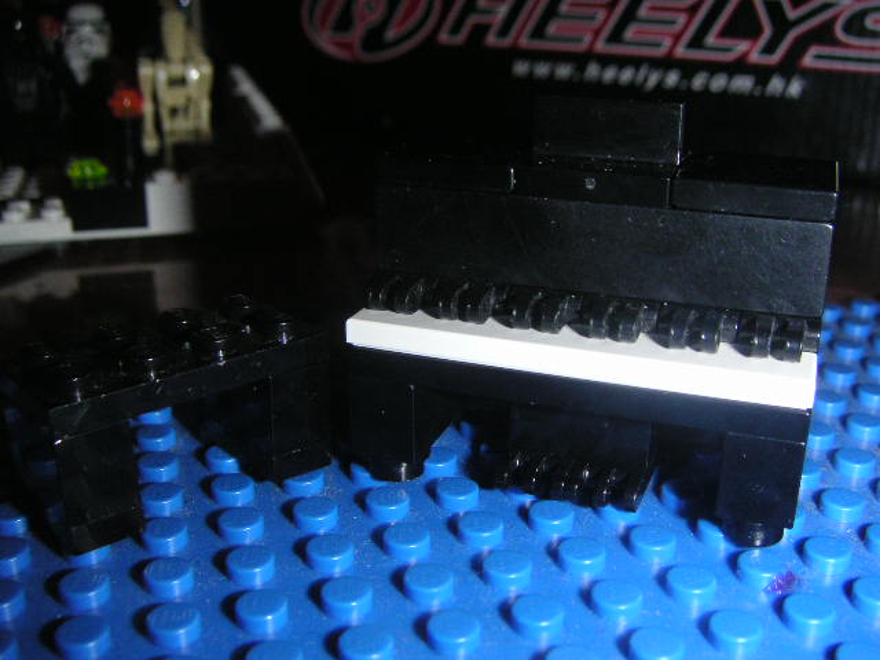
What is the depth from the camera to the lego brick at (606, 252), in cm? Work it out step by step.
Edges: (378, 230), (828, 272)
Physical size across the line of sight ≈ 4.9 cm
Size in the image = √((828 - 378)² + (272 - 230)²) = 452 px
Focal length ≈ 970 px
Depth = focal length × physical size / size in the image = 970 × 4.9 / 452 = 10.5 cm
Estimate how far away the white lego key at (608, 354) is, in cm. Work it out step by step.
Edges: (345, 333), (816, 383)
Physical size across the line of sight ≈ 4.9 cm
Size in the image = √((816 - 345)² + (383 - 333)²) = 474 px
Depth = focal length × physical size / size in the image = 970 × 4.9 / 474 = 10.0 cm
